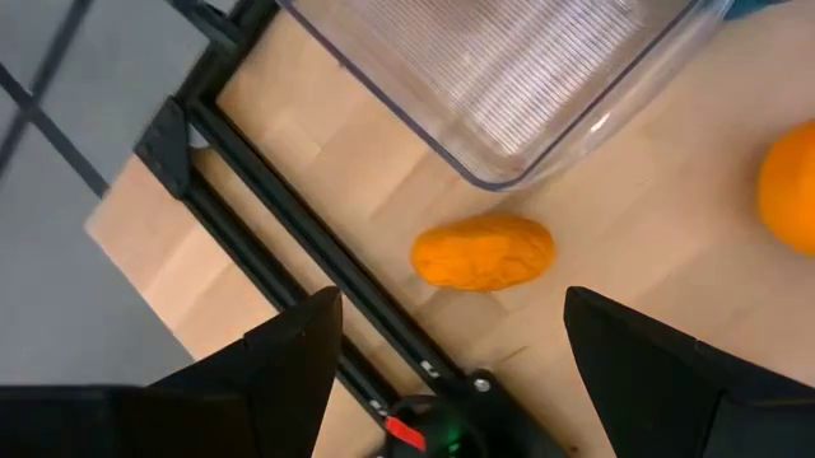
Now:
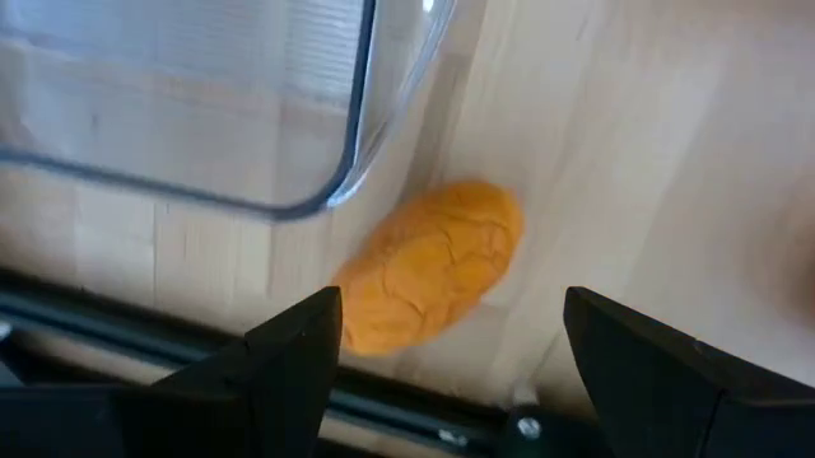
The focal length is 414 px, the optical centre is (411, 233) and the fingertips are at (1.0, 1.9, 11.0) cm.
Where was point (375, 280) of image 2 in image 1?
[463, 242]
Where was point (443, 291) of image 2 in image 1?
[493, 271]
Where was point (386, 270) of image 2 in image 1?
[472, 241]
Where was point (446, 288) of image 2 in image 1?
[497, 269]
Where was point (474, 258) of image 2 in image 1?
[519, 262]
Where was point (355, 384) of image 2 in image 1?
[390, 302]
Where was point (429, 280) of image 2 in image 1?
[491, 259]
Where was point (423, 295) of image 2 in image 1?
[484, 265]
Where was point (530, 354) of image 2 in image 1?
[505, 347]
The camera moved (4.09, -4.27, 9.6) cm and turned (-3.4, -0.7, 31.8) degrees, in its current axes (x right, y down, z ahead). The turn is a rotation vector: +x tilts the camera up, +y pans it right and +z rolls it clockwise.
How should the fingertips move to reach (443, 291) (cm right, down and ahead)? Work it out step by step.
Same point in image 1: (493, 271)
Lens distortion: small
Corrected for the turn = (493, 271) rotated by (3.4, 0.7, -31.8) degrees = (499, 197)
Parallax in y = 197 - 291 = -94 px
Pixels from centre = 197 - 233 = -36 px
Depth = (focal length * move down - pixels from centre * move ahead) / parallax = (414 * (-4.27) - (-36) * 9.6) / (-94) = (-1767.78 - (-345.6)) / (-94) = -1422.18 / (-94) = 15.1 cm
Right of the camera = (x - centre x) * depth / focal length = (443 - 411) * 15.1 / 414 = 1.2 cm
Down from the camera = (y - centre y) * depth / focal length = (291 - 233) * 15.1 / 414 = 2.1 cm
Offset = (right, down, depth) - fingertips = (1.2, 2.1, 15.1) - (1.0, 1.9, 11.0) = (0.2, 0.2, 4.1) cm
Would closing now pinch that exact spot? no
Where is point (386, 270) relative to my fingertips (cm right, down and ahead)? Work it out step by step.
Same point in image 1: (472, 241)
Lens distortion: small
Corrected for the turn = (472, 241) rotated by (3.4, 0.7, -31.8) degrees = (465, 183)
Parallax in y = 183 - 270 = -87 px
Pixels from centre = 183 - 233 = -50 px
Depth = (focal length * move down - pixels from centre * move ahead) / parallax = (414 * (-4.27) - (-50) * 9.6) / (-87) = (-1767.78 - (-480)) / (-87) = -1287.78 / (-87) = 14.8 cm
Right of the camera = (x - centre x) * depth / focal length = (386 - 411) * 14.8 / 414 = -0.9 cm
Down from the camera = (y - centre y) * depth / focal length = (270 - 233) * 14.8 / 414 = 1.3 cm
Offset = (right, down, depth) - fingertips = (-0.9, 1.3, 14.8) - (1.0, 1.9, 11.0) = (-1.9, -0.6, 3.8) cm
Would closing now pinch that exact spot? no
